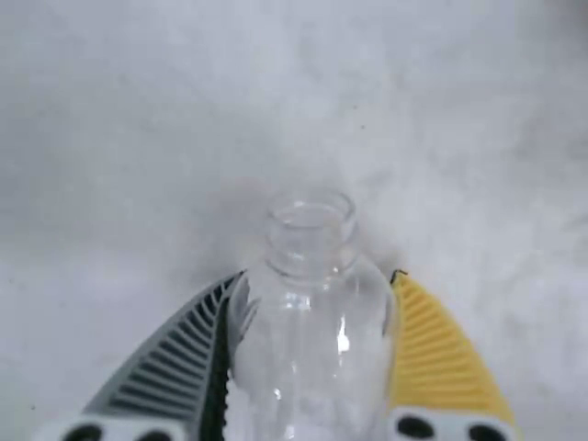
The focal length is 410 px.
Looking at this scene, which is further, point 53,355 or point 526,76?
point 53,355

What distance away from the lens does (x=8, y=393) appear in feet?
0.519

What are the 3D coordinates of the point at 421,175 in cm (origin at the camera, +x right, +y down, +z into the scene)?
(3.5, -1.3, 11.8)

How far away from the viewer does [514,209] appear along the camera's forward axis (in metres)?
0.122

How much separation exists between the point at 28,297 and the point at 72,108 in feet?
0.219

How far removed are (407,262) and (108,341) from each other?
10.5 cm

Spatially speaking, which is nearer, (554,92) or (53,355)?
(554,92)

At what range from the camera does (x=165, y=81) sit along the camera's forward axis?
109 millimetres

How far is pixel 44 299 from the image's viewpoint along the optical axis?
13.8 centimetres

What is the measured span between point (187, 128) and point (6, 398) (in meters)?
0.132

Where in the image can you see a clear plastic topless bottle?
(311, 304)

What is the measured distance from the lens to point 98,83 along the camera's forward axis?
10.9cm

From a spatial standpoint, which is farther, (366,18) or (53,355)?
(53,355)

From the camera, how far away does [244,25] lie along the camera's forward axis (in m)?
0.101

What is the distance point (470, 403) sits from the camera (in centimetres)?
8.0

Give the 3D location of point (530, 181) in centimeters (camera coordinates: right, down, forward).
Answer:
(6.6, -1.1, 11.8)

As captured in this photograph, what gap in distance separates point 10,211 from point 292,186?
83mm

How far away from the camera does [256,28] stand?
0.103m
